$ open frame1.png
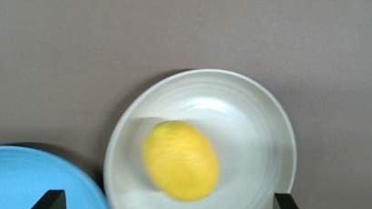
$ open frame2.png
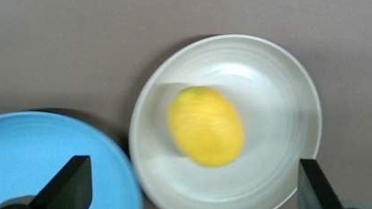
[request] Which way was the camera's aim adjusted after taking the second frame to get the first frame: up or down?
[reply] up
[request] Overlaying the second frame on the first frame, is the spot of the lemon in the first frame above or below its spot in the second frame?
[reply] below
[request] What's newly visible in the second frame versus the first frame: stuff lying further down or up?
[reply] down
